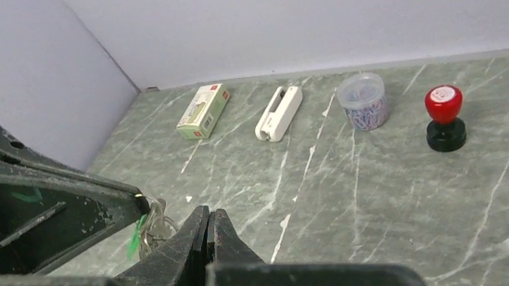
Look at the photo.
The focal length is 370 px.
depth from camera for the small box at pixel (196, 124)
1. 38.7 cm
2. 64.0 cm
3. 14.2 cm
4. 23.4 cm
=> 2
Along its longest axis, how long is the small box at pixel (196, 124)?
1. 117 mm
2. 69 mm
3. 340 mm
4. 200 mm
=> 1
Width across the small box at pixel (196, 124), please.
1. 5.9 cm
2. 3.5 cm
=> 1
